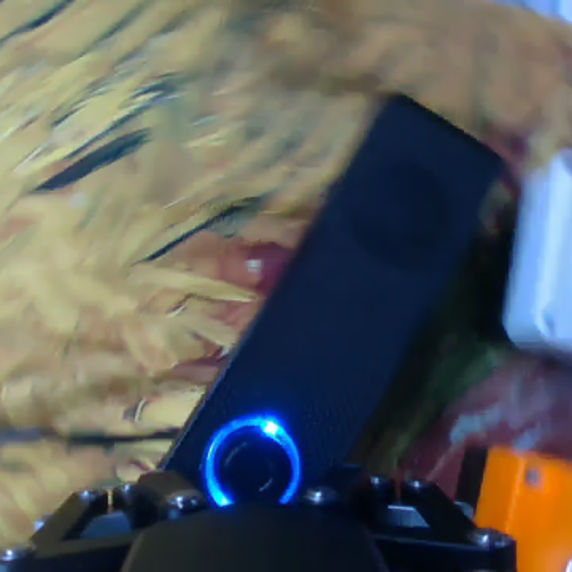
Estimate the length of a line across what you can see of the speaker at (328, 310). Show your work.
Real span ≈ 5.8 cm
Edges: (280, 281), (406, 358)
Span in the image = √((406 - 280)² + (358 - 281)²) = 148 px
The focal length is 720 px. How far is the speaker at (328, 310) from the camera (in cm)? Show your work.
Distance from the camera = focal length · real span / span in the image = 720 · 5.8 / 148 = 28.2 cm
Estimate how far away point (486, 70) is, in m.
0.354
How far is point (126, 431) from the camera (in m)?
0.319
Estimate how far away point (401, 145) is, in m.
0.289
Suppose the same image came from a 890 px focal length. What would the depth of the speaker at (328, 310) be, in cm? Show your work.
Distance from the camera = focal length · real span / span in the image = 890 · 5.8 / 148 = 34.9 cm
